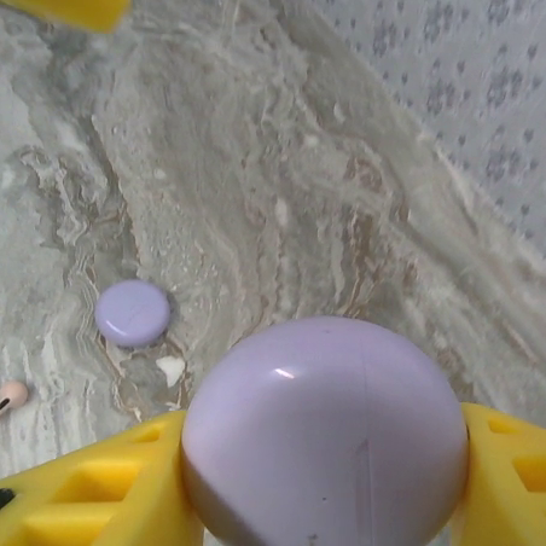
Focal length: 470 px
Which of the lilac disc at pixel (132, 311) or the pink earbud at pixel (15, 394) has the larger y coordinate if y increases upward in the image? the lilac disc
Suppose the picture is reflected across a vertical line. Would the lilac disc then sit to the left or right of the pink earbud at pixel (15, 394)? left
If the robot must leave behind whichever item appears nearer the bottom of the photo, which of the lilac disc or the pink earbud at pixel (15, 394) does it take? the lilac disc
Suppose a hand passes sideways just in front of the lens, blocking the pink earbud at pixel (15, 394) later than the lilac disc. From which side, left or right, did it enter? right
